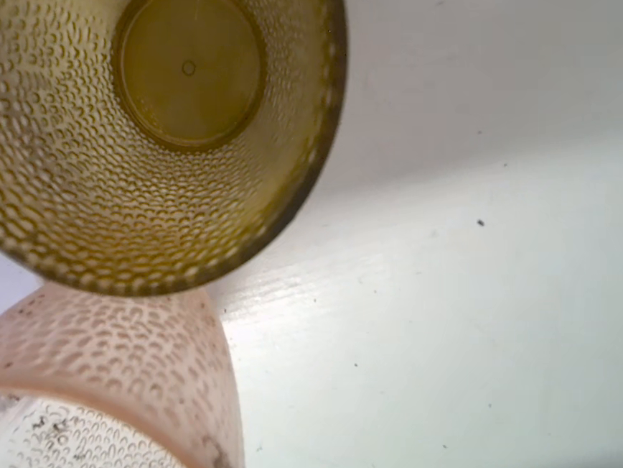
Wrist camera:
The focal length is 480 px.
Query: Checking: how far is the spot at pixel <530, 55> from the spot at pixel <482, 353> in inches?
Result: About 3.6 in.
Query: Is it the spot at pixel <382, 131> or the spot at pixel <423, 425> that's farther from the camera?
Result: The spot at pixel <423, 425>.
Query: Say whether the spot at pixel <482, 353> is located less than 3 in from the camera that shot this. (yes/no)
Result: No.
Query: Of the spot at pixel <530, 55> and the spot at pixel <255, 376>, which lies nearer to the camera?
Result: The spot at pixel <530, 55>.
